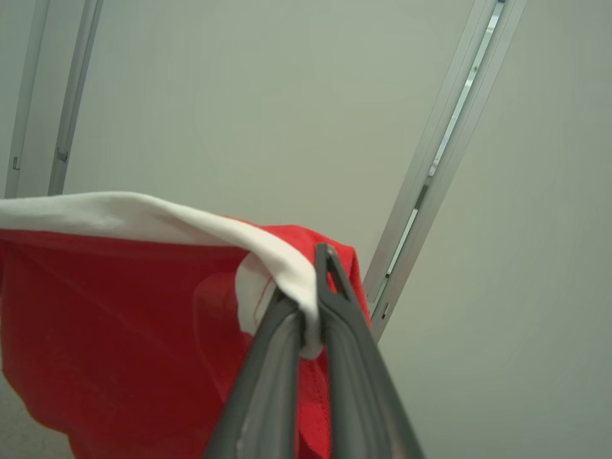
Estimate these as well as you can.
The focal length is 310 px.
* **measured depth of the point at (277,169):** 615 millimeters
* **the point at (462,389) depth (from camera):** 534 millimeters
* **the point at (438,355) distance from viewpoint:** 539 millimeters
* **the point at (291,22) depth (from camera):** 584 millimeters
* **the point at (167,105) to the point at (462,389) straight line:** 805 millimeters
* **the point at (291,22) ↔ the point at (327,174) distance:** 296 millimeters
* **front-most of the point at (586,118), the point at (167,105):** the point at (586,118)
